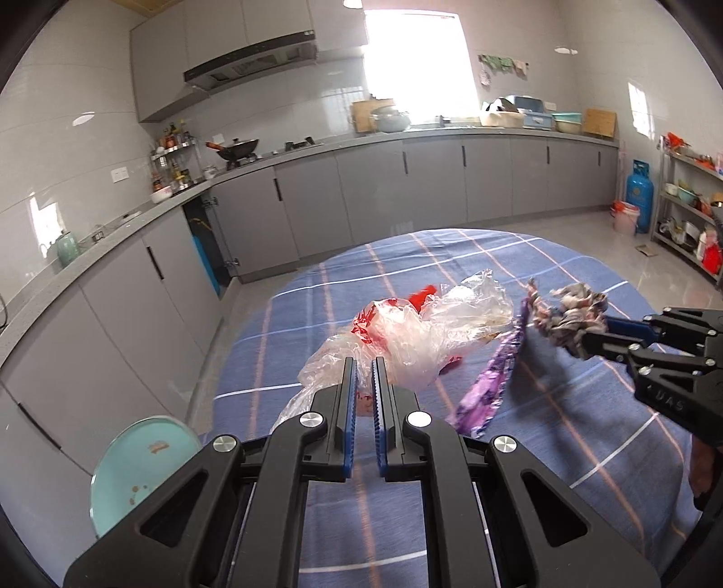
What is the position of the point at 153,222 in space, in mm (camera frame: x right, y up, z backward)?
(-868, 311, -891)

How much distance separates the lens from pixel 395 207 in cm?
179.4

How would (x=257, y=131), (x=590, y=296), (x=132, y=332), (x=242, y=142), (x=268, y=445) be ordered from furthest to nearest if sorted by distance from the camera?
(x=257, y=131) > (x=242, y=142) > (x=132, y=332) > (x=590, y=296) > (x=268, y=445)

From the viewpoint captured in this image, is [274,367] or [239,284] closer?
[274,367]

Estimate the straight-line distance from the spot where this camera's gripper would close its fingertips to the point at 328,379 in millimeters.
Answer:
22

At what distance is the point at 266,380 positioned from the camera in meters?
0.283

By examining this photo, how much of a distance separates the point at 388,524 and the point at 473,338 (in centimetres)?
14.0

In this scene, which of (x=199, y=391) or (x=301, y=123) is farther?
(x=301, y=123)

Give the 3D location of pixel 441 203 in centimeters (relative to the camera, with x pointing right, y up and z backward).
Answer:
(55.5, 65.9, -182.3)

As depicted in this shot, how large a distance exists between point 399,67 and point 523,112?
1.111 metres

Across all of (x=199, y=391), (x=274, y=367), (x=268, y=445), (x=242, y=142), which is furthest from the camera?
(x=242, y=142)

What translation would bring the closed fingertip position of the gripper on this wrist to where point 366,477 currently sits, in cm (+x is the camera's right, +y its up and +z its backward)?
(0.4, -10.3, -5.2)

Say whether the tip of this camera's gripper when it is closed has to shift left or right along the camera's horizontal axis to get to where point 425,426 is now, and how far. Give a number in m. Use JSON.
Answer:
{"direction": "right", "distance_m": 0.019}

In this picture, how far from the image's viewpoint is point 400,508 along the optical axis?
0.155m

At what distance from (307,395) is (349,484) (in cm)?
9.5

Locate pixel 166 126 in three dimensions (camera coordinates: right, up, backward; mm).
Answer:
(-1653, 1438, -1578)

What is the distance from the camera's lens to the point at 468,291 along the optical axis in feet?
0.526

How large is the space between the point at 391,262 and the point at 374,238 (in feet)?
4.825

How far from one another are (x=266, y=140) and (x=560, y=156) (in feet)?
8.066

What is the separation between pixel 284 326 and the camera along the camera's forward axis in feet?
1.186

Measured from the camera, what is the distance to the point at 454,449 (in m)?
0.063

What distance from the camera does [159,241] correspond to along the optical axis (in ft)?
3.048

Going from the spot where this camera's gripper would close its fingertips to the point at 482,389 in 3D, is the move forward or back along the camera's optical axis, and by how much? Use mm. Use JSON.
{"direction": "forward", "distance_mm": 92}

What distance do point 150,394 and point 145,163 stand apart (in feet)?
5.828

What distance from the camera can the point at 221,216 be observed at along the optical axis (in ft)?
5.289

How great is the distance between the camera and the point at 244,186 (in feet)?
5.064

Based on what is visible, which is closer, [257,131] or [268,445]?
[268,445]
